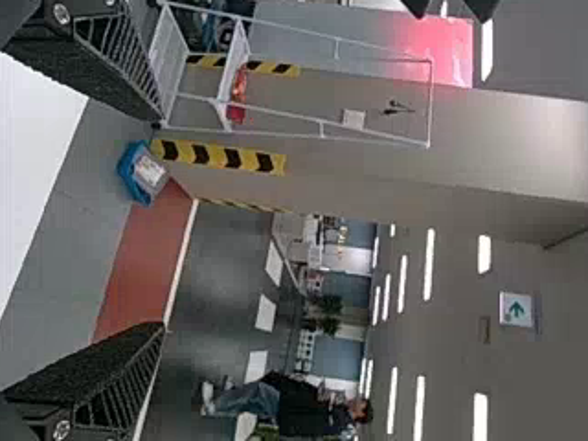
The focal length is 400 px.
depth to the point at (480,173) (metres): 2.18
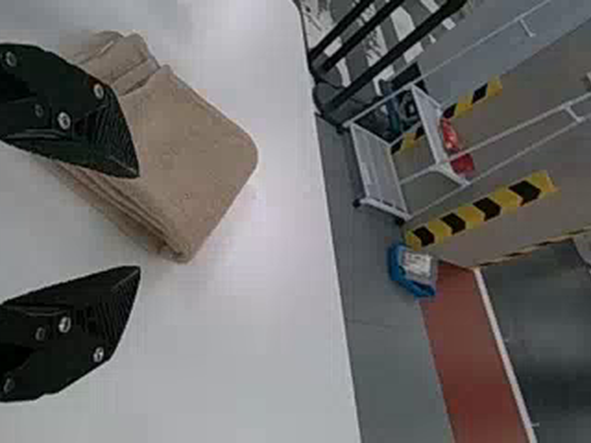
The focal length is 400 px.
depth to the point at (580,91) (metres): 1.89
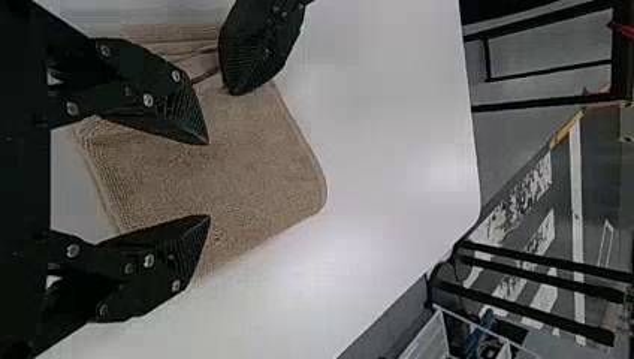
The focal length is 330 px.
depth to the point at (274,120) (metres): 0.31
